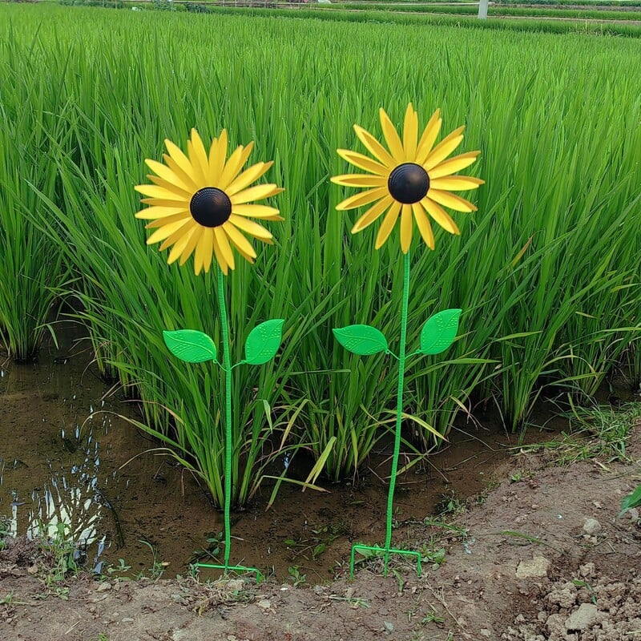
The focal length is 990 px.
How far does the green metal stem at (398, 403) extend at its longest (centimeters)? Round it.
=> 59 cm.
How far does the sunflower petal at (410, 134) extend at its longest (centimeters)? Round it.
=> 10 cm.
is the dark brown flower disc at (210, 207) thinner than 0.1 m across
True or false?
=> True.
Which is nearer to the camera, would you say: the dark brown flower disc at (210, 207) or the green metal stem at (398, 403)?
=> The dark brown flower disc.
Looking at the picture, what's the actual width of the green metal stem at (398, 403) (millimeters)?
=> 10 mm.
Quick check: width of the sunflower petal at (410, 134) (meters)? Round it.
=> 0.02 m.
